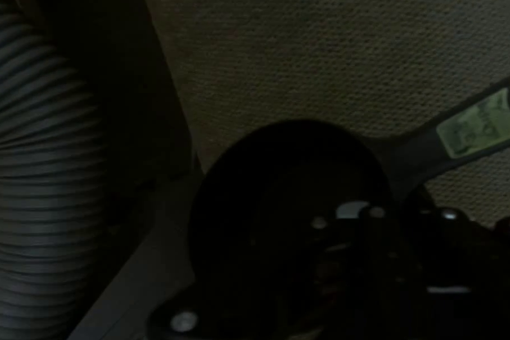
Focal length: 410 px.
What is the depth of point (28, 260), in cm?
43.6
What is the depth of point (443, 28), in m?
0.201
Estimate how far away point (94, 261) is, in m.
0.478
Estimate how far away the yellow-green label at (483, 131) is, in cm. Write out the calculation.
Real size: about 1.6 cm
Edge pixels: (470, 106), (492, 146)
Apparent size = sqrt((492 - 470)^2 + (146 - 106)^2) = 46 px
Depth = focal length * real size / apparent size = 410 * 1.6 / 46 = 14.3 cm
